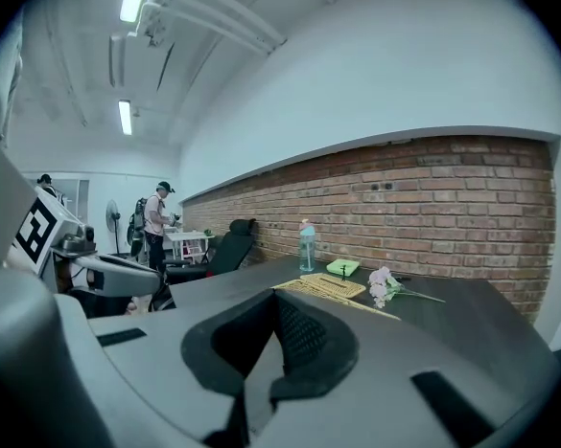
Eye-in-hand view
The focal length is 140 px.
The camera depth at the spot at pixel (x=202, y=274) is 81.9 cm.
A straight line from the spot at pixel (x=202, y=274) to the spot at pixel (x=212, y=131) would be 206.8 cm long.
When the spot at pixel (x=388, y=142) and the spot at pixel (x=284, y=254) are compared by distance to the camera, the closer is the spot at pixel (x=388, y=142).
From where the picture was taken, the spot at pixel (x=212, y=131) is about 183.5 cm away.
Between the spot at pixel (x=204, y=235) and the spot at pixel (x=358, y=175), the more distant from the lens is the spot at pixel (x=204, y=235).
Seen from the camera, the spot at pixel (x=196, y=299) lies at a depth of 44.5 cm.
